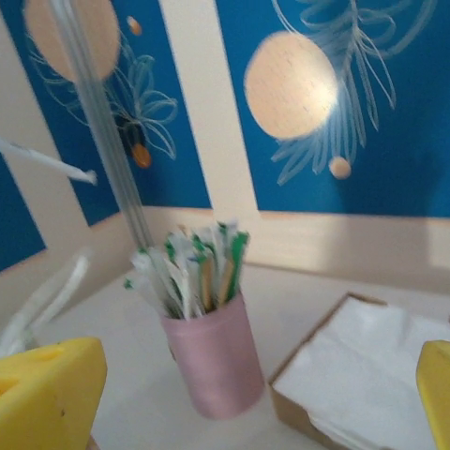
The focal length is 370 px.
After a horizontal flip of this photo, the gripper would be on which side of the pink cup: left or right?
left
The white tissue paper @ <350, 377> lands on which side, left or right, if the image is flipped side-to-side?
left
